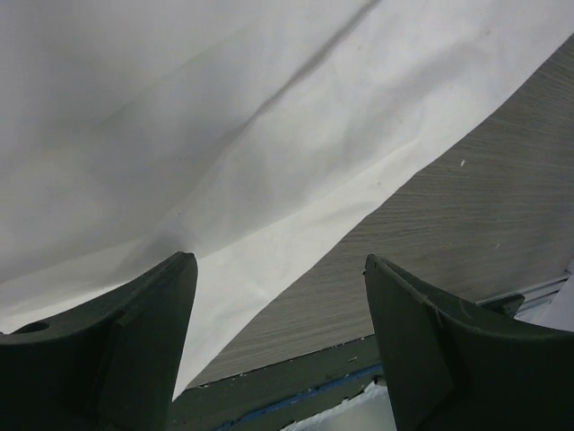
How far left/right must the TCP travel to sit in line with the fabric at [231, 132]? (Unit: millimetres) Left by 23 millimetres.
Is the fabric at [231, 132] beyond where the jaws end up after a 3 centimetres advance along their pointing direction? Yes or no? Yes.
